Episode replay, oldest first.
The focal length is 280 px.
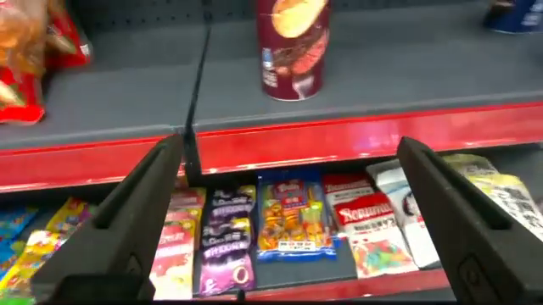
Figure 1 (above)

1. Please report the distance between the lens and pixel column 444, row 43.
369 mm
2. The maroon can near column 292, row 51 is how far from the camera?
247 mm
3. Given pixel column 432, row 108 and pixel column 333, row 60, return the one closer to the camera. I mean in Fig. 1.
pixel column 432, row 108
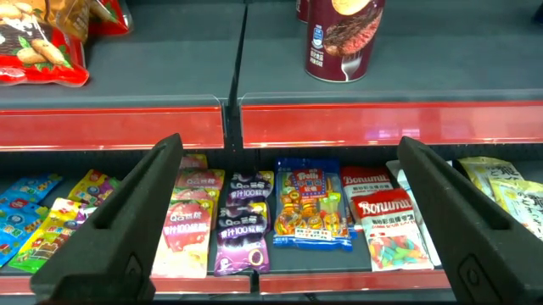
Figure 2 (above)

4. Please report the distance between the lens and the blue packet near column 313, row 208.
626 mm
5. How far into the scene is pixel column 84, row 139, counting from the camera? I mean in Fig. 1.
262 mm
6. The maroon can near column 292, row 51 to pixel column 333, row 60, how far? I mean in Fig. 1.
122 mm
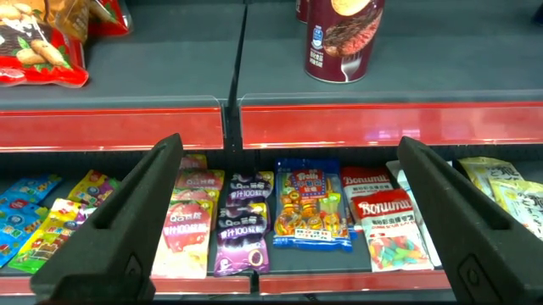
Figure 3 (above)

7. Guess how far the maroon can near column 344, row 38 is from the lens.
246 mm
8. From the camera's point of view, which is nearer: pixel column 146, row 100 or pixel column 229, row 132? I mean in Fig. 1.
pixel column 229, row 132
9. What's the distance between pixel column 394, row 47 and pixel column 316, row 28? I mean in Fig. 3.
140 mm
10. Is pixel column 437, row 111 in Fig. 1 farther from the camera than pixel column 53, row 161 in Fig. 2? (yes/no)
no
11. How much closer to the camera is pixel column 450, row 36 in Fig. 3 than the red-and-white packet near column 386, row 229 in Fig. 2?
232 mm
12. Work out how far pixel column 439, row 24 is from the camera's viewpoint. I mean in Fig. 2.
392 mm
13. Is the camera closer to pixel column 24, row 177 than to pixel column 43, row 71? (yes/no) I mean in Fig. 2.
no
